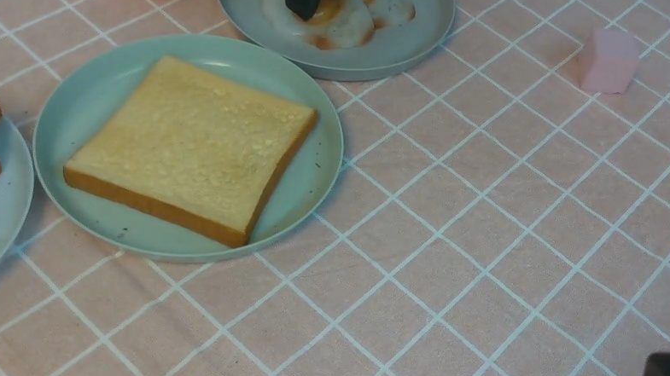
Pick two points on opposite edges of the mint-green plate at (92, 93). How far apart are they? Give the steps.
Actual span: about 19.0 cm
Edge pixels: (33, 148), (343, 148)
Span in pixels = 343 - 33 = 310 px
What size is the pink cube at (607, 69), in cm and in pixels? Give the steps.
Actual span: about 4.8 cm
Edge pixels: (605, 93), (611, 29)
Span in pixels = sqrt((611 - 605)^2 + (93 - 29)^2) = 64 px
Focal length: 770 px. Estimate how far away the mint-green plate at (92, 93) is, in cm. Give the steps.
Distance from the camera = focal length * actual span / span in pixels = 770 * 19.0 / 310 = 47.2 cm
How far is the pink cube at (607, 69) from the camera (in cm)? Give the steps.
Distance from the camera = focal length * actual span / span in pixels = 770 * 4.8 / 64 = 57.8 cm
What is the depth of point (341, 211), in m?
0.498
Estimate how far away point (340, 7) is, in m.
0.595
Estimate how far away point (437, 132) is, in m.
0.554
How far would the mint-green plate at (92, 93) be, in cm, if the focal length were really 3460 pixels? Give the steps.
Distance from the camera = focal length * actual span / span in pixels = 3460 * 19.0 / 310 = 212.1 cm
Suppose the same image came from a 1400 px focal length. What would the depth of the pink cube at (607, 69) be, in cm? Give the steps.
Distance from the camera = focal length * actual span / span in pixels = 1400 * 4.8 / 64 = 105.0 cm
